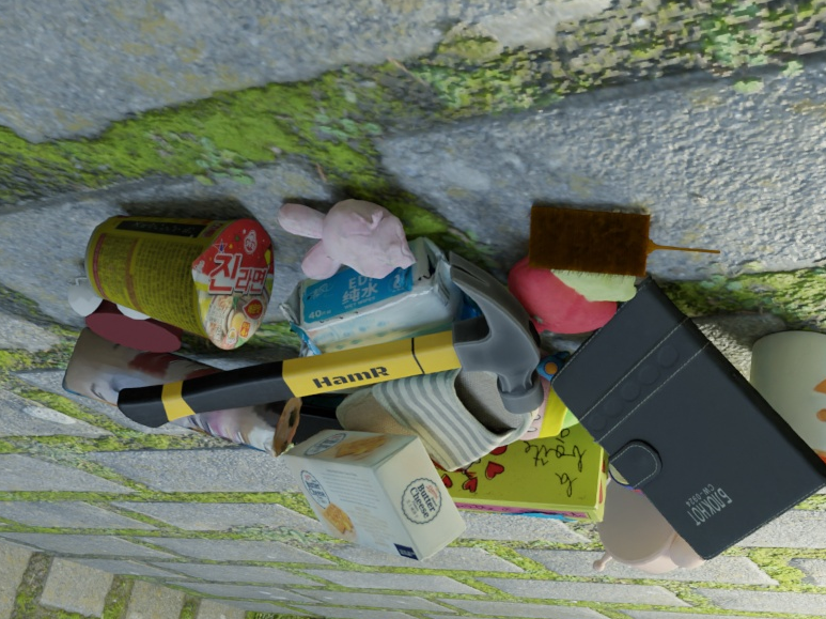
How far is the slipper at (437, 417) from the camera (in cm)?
91.1
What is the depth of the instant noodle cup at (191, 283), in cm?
75.5
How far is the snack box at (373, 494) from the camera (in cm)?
94.9
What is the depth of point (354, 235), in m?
0.68
